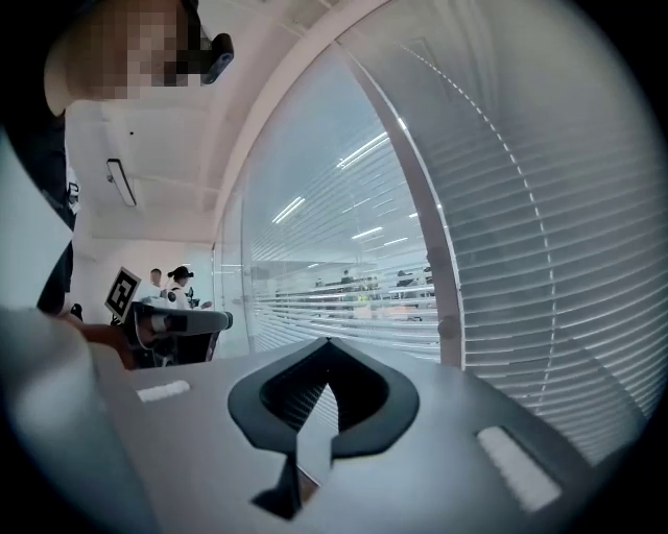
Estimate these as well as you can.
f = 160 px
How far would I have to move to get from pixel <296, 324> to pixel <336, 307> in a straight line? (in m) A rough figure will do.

0.23m.

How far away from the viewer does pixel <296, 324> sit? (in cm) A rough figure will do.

58cm.

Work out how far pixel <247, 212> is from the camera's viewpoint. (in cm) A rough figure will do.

103cm.

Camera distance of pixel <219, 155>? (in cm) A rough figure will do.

205cm.

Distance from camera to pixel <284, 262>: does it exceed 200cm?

No.

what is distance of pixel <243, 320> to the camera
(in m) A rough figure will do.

1.04m.

